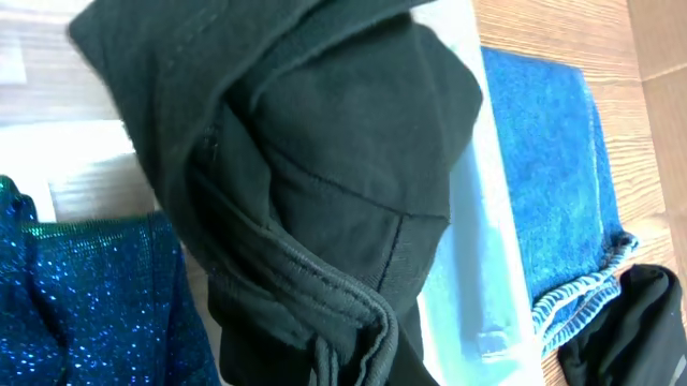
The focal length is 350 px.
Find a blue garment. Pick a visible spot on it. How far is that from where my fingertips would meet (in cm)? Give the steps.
Where the fingertips would meet: pixel (342, 317), depth ~ 9.5 cm
Blue garment: pixel (575, 245), depth ~ 31.3 cm
Forward = object depth - fingertip depth = 31.3 - 9.5 = 21.8 cm
Right of the fingertips ~ 20.9 cm
Down from the fingertips ~ 1.2 cm
Distance = sqrt(forward**2 + right**2 + down**2) = sqrt(21.8**2 + 20.9**2 + 1.2**2) = 30.2 cm
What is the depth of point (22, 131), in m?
0.151
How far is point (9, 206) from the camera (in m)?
0.130
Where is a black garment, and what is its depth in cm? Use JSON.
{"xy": [628, 349], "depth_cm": 33.5}
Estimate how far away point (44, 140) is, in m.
0.155
